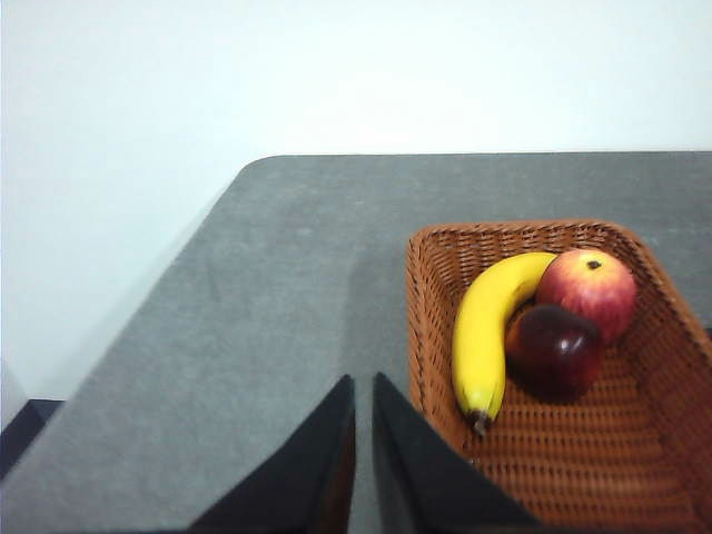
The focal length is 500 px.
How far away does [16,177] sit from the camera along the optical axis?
818 mm

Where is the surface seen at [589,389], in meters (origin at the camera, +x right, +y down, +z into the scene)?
(0.163, 0.089, 0.367)

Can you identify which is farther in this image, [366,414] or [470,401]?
[366,414]

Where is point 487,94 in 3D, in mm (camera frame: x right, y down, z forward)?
(167, -234, 685)

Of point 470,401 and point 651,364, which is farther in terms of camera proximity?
point 651,364

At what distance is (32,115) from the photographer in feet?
2.475

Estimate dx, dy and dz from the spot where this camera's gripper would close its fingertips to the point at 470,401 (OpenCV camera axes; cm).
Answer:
(6.7, 5.7, 20.3)

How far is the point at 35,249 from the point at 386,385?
98.3 centimetres

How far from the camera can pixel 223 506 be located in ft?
0.236

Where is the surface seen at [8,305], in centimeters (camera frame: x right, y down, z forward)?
(-70.3, 7.6, 100.1)

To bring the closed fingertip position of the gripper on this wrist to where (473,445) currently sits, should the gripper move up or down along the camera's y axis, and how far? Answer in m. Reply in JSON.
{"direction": "down", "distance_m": 0.089}

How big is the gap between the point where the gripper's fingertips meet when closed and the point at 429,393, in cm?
20.1

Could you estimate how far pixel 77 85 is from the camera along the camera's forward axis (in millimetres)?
724

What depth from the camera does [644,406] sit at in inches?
13.83

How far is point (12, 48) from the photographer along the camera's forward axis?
698 millimetres

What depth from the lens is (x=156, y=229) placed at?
0.865m

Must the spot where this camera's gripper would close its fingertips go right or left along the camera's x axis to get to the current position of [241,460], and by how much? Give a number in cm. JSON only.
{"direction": "left", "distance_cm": 8.6}

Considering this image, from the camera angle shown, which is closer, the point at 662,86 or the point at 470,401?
the point at 470,401

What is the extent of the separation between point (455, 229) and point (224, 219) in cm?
31.4

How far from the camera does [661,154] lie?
69.5 centimetres

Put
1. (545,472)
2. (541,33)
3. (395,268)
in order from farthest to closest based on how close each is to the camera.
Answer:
(541,33)
(395,268)
(545,472)

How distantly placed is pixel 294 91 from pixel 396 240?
0.957 feet

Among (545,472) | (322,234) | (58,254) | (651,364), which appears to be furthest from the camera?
(58,254)

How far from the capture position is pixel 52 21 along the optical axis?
67.3cm

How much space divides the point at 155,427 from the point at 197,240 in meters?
0.269

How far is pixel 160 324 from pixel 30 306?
69.3cm

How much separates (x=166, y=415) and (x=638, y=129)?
0.677 meters
